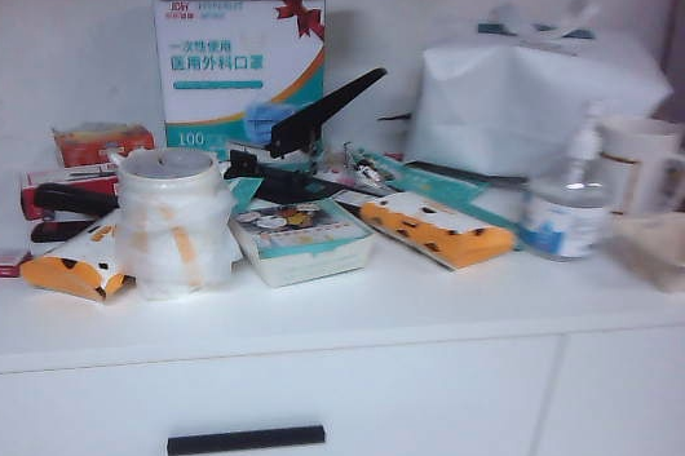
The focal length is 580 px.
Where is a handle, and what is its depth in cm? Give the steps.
Location: (292, 435)
Edges: (166, 447), (325, 433)
Apparent size = √((325 − 166)² + (447 − 433)²) = 160 px
Actual size ≈ 14.9 cm
Distance from the camera = focal length × actual size ÷ apparent size = 580 × 14.9 ÷ 160 = 54.0 cm
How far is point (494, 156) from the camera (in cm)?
79.1
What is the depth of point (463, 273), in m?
0.61
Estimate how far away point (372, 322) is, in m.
0.53
